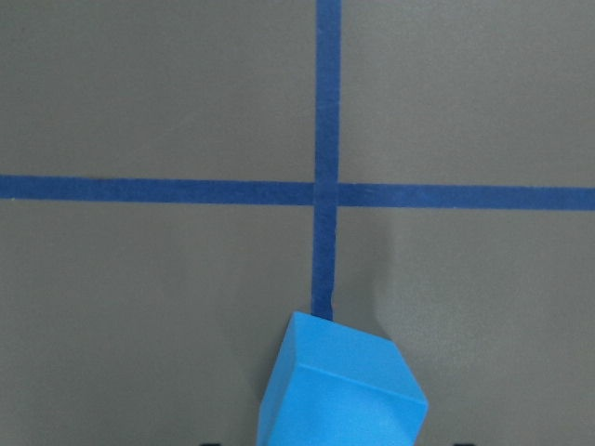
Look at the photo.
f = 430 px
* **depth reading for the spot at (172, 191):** 179 millimeters
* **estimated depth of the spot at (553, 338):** 189 millimeters
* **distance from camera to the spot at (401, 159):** 180 millimeters
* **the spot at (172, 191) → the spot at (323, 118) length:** 70 millimeters
